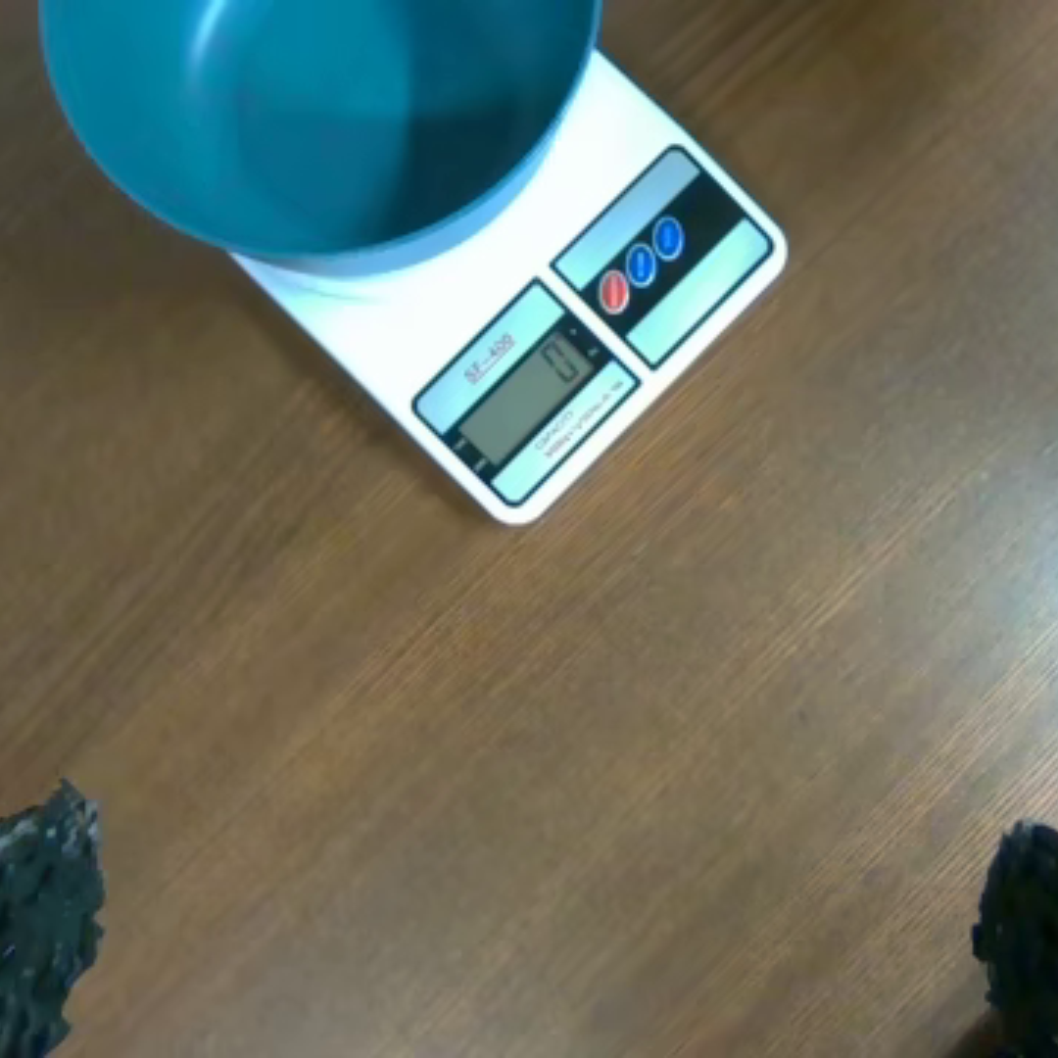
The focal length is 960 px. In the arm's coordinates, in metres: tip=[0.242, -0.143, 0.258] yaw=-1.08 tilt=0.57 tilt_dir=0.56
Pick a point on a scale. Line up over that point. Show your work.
Scale: at (518, 339)
Going straight down, the gripper lands at: (582, 700)
Error right in the picture ≈ -0.025 m
Error up in the picture ≈ 0.133 m
Picture right, in the arm's axes = (cos(yaw), sin(yaw)) = (cos(-1.08), sin(-1.08)) = (0.471, -0.882)
Picture up, in the arm's axes = (-sin(yaw), cos(yaw)) = (0.882, 0.471)
Move = error right × picture right + error up × picture up = -0.025 × (0.471, -0.882) + 0.133 × (0.882, 0.471) = (0.106, 0.085) m
Goal = tip + move = (0.242, -0.143) + (0.106, 0.085) = (0.348, -0.058) m
Distance to move = √(0.106² + 0.085²) = 0.136 m
Lined up before moving (within 0.02 m)? 0.136 ≥ 0.02, so no
